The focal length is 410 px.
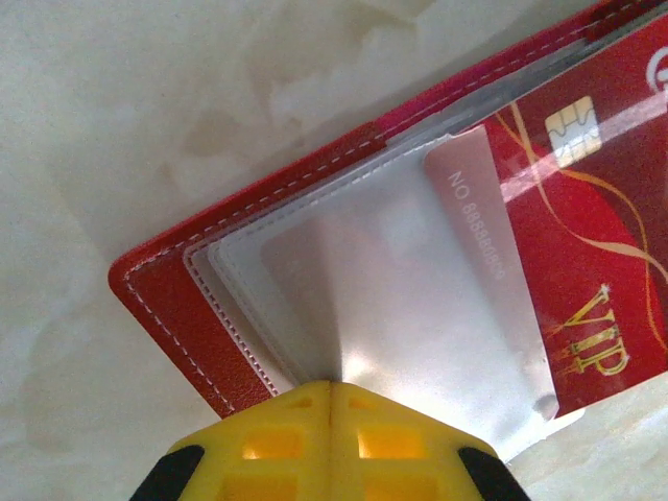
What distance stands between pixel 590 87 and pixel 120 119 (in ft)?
0.269

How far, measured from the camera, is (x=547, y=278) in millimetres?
88

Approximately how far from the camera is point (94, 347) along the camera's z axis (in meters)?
0.085

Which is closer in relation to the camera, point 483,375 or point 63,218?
point 63,218

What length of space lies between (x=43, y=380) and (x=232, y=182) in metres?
0.058

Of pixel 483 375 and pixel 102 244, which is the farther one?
pixel 483 375

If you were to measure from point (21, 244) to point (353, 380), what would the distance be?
7.1 cm

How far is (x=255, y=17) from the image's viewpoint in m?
0.068

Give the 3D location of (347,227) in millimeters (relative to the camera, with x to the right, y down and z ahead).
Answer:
(4, -5, 79)

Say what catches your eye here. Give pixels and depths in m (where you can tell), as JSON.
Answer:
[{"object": "card holder", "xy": [177, 313], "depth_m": 0.085}, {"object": "clear sleeve", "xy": [397, 313]}, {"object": "red credit card", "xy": [595, 240], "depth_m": 0.085}]

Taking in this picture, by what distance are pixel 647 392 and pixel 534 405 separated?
5.9 centimetres

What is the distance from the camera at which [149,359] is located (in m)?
0.089

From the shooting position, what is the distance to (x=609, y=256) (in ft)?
0.285

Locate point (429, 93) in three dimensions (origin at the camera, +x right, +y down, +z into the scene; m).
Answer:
(0.020, -0.031, 0.079)

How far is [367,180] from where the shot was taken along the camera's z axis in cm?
7.7

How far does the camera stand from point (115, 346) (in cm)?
8.6

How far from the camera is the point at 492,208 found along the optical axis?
0.080 metres

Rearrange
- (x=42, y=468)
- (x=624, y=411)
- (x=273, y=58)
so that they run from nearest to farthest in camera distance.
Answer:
(x=273, y=58), (x=42, y=468), (x=624, y=411)
